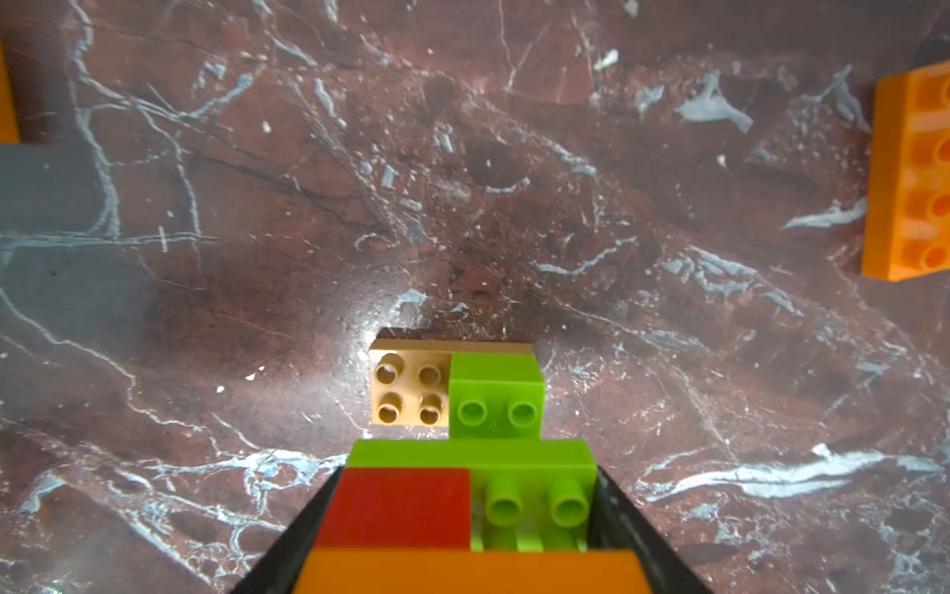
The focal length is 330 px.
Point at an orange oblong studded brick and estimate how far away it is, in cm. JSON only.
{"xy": [371, 570], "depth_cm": 6.1}
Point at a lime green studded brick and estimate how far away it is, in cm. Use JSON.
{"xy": [496, 384], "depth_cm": 10.9}
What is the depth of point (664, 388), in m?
0.141
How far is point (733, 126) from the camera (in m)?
0.114
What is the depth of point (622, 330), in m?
0.135
